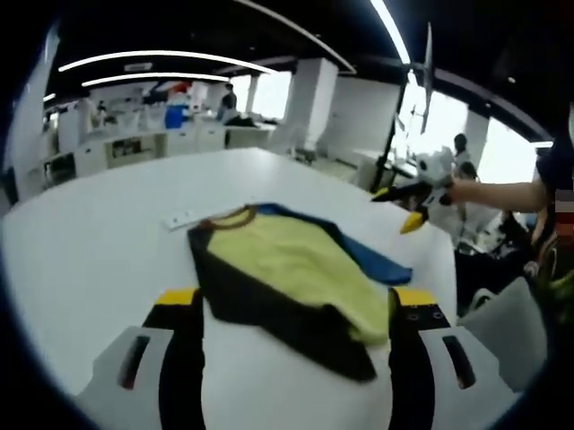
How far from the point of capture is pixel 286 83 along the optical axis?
4.533 m

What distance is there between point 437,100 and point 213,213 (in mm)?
4998

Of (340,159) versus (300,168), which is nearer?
(300,168)

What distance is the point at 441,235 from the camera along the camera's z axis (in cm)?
56.8

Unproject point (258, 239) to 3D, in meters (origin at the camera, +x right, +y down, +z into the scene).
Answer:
(-0.072, 0.058, 0.376)

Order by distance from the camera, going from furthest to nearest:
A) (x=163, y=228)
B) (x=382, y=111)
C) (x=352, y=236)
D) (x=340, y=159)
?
(x=340, y=159)
(x=382, y=111)
(x=352, y=236)
(x=163, y=228)

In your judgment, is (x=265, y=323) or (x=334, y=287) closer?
(x=265, y=323)

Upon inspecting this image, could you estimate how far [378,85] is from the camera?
3649mm

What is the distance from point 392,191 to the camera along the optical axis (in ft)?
1.275

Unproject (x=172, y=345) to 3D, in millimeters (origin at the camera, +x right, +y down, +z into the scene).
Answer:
(-48, 53, 49)

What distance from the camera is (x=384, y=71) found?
334.1cm

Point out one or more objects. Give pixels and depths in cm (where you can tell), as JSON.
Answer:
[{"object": "folded garment", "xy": [287, 269], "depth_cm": 31.7}, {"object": "strip", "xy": [179, 218], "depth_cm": 38.5}, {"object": "pole", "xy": [392, 131], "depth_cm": 83.9}, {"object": "white table", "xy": [99, 233]}, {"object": "brown collar", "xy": [225, 221], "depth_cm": 40.9}]

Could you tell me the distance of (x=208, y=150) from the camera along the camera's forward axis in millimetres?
2175

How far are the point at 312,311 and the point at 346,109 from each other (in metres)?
5.098

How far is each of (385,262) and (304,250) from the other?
189 mm

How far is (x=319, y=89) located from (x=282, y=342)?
4531 millimetres

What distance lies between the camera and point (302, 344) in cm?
20.4

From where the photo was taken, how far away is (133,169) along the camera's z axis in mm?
571
